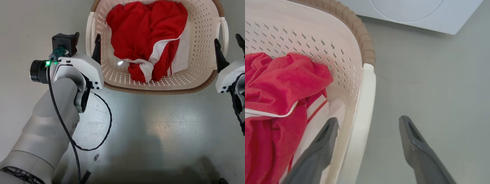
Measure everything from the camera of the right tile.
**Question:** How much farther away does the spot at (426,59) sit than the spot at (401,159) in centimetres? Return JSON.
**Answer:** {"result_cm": 5.3}

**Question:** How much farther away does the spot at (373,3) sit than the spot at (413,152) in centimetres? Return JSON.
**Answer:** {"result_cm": 14.1}

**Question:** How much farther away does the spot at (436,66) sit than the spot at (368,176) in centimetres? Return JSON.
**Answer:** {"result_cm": 5.7}

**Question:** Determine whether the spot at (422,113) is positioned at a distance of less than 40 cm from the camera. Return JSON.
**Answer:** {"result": true}

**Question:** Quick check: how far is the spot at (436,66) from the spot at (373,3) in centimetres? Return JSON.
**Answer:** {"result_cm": 15.5}

